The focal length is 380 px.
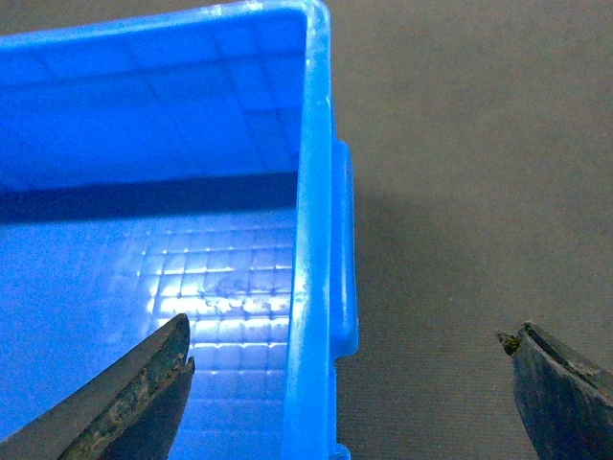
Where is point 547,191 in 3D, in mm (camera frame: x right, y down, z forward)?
(209, -42, 341)

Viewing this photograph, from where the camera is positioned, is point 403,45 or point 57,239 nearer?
point 57,239

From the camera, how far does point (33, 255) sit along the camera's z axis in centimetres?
37.1

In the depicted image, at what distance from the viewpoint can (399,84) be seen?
1.436 ft

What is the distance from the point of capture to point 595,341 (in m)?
0.272

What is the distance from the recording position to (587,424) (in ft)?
0.238

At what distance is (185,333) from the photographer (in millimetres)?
96

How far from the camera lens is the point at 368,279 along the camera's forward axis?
318 mm

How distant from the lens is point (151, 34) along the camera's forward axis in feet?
0.804

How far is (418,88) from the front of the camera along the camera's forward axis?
431 millimetres

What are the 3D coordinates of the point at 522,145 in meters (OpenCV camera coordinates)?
(0.204, -0.090, 0.372)

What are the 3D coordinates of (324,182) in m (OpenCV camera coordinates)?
(0.005, -0.024, 0.166)

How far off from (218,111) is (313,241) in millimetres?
193

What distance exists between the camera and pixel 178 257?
1.133ft

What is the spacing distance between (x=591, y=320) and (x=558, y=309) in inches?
0.87

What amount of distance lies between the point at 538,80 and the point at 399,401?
371mm

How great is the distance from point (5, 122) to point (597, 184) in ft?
1.686

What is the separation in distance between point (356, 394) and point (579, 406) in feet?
0.704

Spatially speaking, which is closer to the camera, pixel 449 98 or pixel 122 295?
pixel 122 295

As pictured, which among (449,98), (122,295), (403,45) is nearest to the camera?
(122,295)

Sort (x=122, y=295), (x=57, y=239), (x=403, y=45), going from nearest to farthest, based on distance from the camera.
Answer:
(x=122, y=295)
(x=57, y=239)
(x=403, y=45)

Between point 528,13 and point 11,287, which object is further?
point 528,13

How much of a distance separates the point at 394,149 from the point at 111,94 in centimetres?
25.5
